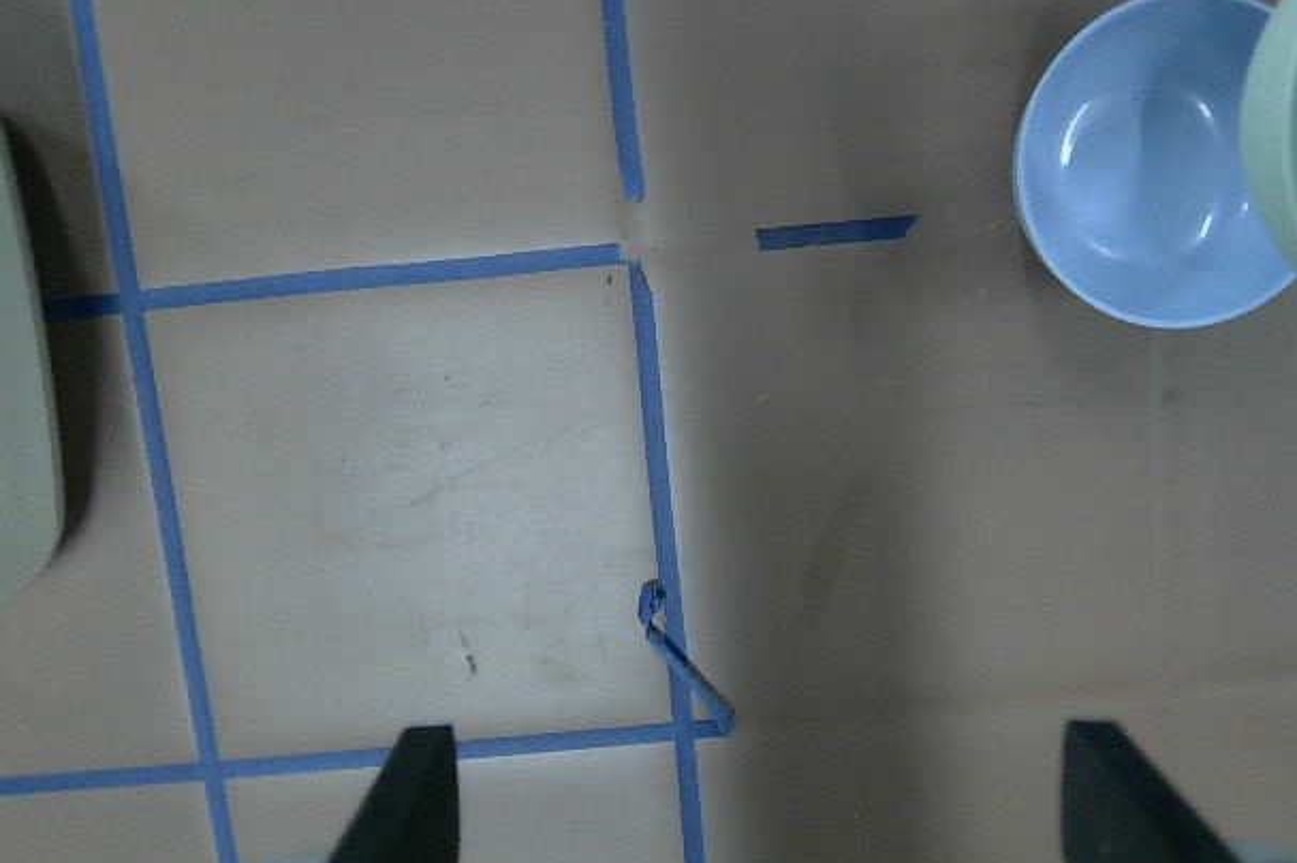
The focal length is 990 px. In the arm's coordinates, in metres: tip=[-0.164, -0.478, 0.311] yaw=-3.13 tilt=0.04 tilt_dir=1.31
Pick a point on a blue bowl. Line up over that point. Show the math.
Blue bowl: at (1137, 212)
Going straight down, the gripper lands at: (722, 403)
Error right in the picture ~ 0.188 m
Error up in the picture ~ 0.089 m
Picture right, in the arm's axes = (cos(yaw), sin(yaw)) = (cos(-3.13), sin(-3.13)) = (-1.000, -0.012)
Picture up, in the arm's axes = (-sin(yaw), cos(yaw)) = (0.012, -1.000)
Move = error right * picture right + error up * picture up = 0.188 * (-1.000, -0.012) + 0.089 * (0.012, -1.000) = (-0.187, -0.091) m
Target = tip + move = (-0.164, -0.478) + (-0.187, -0.091) = (-0.351, -0.569) m
Length of the move = sqrt((-0.187)**2 + (-0.091)**2) = 0.208 m
Lined up already (within 0.02 m)? 0.208 >= 0.02, so no
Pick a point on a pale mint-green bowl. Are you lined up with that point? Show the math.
Pale mint-green bowl: at (1289, 161)
Going straight down, the gripper lands at: (722, 403)
Error right in the picture ~ 0.167 m
Error up in the picture ~ 0.101 m
Picture right, in the arm's axes = (cos(yaw), sin(yaw)) = (cos(-3.13), sin(-3.13)) = (-1.000, -0.012)
Picture up, in the arm's axes = (-sin(yaw), cos(yaw)) = (0.012, -1.000)
Move = error right * picture right + error up * picture up = 0.167 * (-1.000, -0.012) + 0.101 * (0.012, -1.000) = (-0.166, -0.103) m
Target = tip + move = (-0.164, -0.478) + (-0.166, -0.103) = (-0.330, -0.581) m
Length of the move = sqrt((-0.166)**2 + (-0.103)**2) = 0.195 m
Lined up (within 0.02 m)? 0.195 >= 0.02, so no
